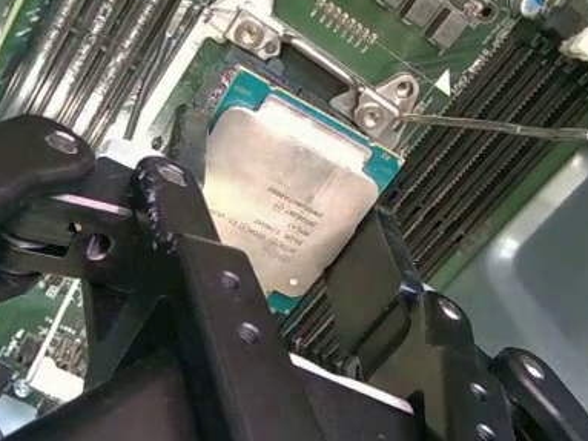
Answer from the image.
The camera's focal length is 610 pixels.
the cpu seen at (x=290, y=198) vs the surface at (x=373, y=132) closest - The cpu seen at (x=290, y=198).
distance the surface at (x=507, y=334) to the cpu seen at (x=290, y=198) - 101 millimeters.
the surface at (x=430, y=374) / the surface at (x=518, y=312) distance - 115 millimeters.
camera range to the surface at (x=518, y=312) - 204 millimeters.
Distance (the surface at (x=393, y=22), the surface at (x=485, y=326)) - 105 millimeters.
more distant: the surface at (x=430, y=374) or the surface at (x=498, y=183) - The surface at (x=498, y=183).
